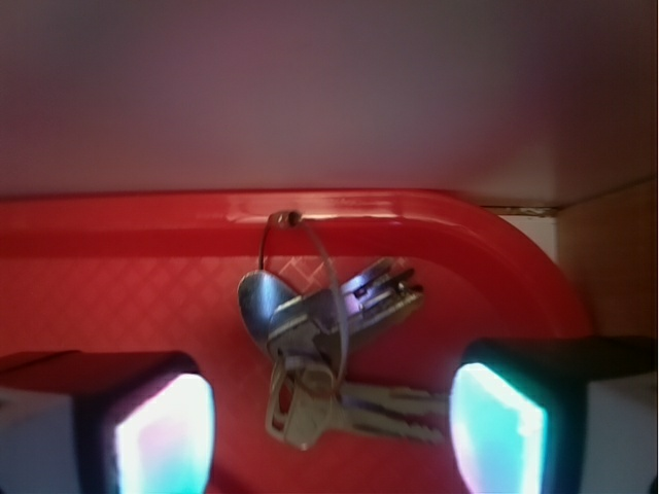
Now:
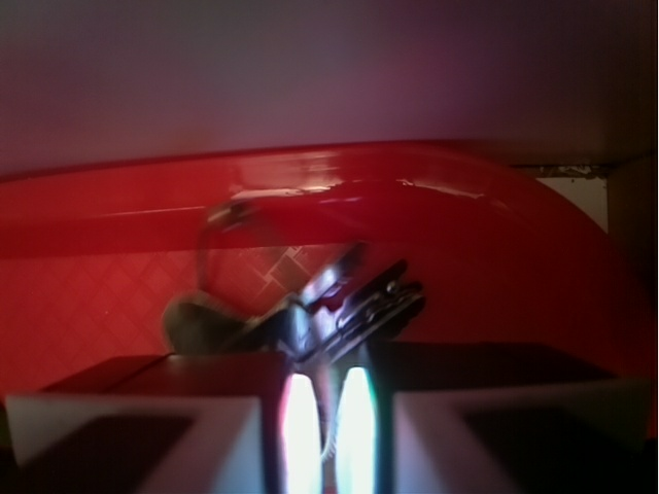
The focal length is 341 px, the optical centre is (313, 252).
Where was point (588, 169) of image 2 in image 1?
[541, 210]
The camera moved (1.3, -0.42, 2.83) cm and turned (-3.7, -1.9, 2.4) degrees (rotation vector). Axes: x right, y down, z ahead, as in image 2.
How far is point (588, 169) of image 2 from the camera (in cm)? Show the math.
Same point in image 1: (541, 210)
Lens distortion: too large to triangulate
Depth ≈ 7.3 cm
